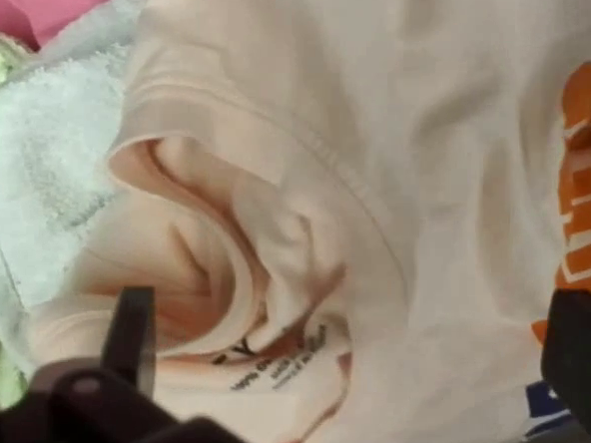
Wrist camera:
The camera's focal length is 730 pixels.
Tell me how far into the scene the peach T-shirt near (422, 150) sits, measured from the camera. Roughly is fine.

21 cm.

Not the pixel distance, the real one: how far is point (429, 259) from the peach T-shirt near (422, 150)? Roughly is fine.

3 cm.

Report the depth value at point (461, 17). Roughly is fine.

20 cm.

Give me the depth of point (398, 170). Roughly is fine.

21 cm.

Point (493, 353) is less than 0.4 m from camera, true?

Yes.

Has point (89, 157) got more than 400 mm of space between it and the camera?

No.

